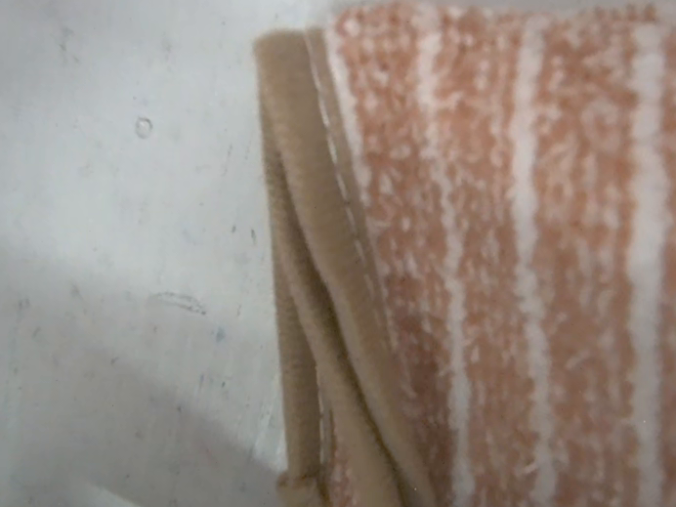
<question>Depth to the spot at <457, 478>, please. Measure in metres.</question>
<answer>0.092 m</answer>
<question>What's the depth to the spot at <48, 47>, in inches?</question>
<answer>5.1 in</answer>
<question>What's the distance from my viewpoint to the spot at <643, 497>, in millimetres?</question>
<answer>81 mm</answer>
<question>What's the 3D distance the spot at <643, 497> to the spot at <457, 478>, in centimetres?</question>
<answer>2.3 cm</answer>
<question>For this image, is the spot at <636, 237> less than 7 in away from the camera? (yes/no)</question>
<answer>yes</answer>
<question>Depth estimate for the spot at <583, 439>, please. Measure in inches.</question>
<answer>3.3 in</answer>
